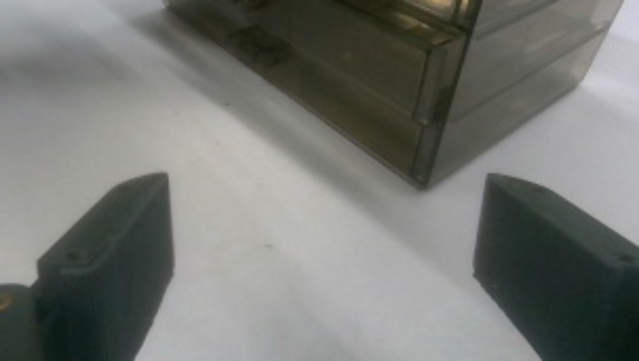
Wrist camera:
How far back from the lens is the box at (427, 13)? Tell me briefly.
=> 15.6 cm or so.
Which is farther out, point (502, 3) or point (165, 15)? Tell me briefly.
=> Probably point (165, 15).
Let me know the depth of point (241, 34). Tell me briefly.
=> 25.0 cm.
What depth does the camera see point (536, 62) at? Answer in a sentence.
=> The depth is 19.8 cm.
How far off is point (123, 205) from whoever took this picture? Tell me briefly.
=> 8.0 cm, roughly.
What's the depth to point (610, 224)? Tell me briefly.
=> 18.9 cm from the camera.
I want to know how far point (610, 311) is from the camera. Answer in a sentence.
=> Point (610, 311) sits about 6.8 cm away.
